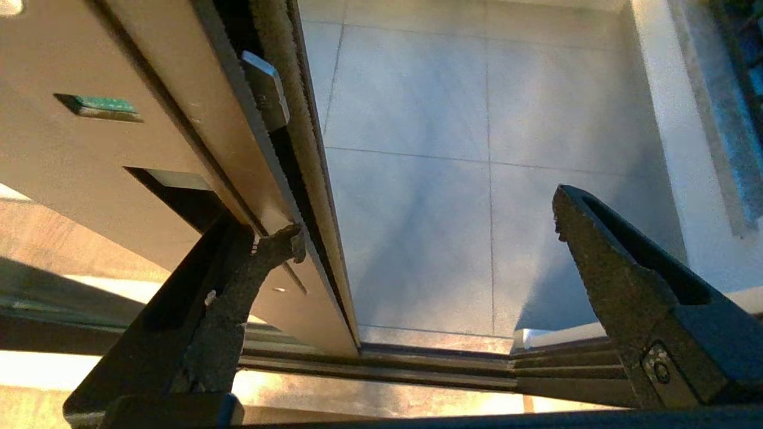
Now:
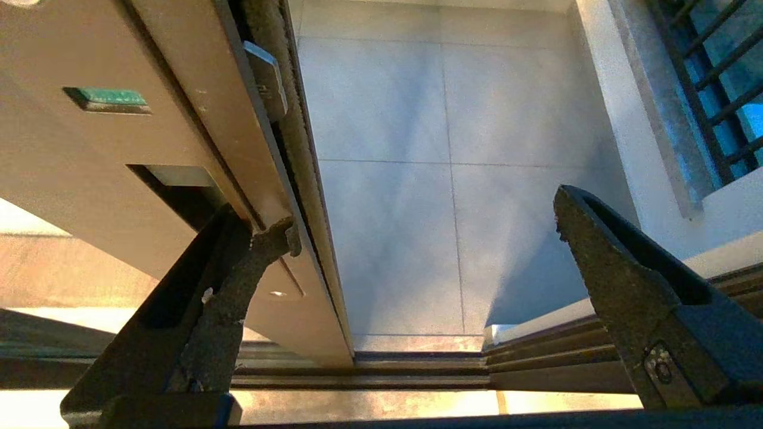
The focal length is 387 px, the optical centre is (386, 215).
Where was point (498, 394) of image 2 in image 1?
[525, 399]
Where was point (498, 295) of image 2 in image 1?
[530, 299]
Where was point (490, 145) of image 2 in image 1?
[531, 146]
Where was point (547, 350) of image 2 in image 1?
[586, 361]
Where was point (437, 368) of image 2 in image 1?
[464, 367]
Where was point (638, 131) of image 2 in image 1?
[689, 141]
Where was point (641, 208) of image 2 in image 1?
[686, 222]
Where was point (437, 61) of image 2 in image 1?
[482, 56]
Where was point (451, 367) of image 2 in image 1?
[479, 367]
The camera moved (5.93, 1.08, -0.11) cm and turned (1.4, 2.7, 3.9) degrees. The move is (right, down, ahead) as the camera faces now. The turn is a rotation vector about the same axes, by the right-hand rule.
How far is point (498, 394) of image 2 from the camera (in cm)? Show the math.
In image 1: (525, 399)
Lens distortion: small
Without the rotation = (525, 399) rotated by (-1.4, -2.7, -3.9) degrees = (519, 398)
Disparity in x = 519 - 498 = 21 px
Pixels from centre = 519 - 386 = 133 px
Depth = (focal length * move right - pixels from centre * move ahead) / disparity = (387 * 5.93 - 133 * (-0.11)) / 21 = (2294.91 - (-14.63)) / 21 = 2309.54 / 21 = 110.0 cm
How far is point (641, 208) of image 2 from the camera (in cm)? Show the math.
In image 1: (686, 222)
Lens distortion: small
Without the rotation = (686, 222) rotated by (-1.4, -2.7, -3.9) degrees = (658, 212)
Disparity in x = 658 - 641 = 17 px
Pixels from centre = 658 - 386 = 272 px
Depth = (focal length * move right - pixels from centre * move ahead) / disparity = (387 * 5.93 - 272 * (-0.11)) / 17 = (2294.91 - (-29.92)) / 17 = 2324.83 / 17 = 136.8 cm
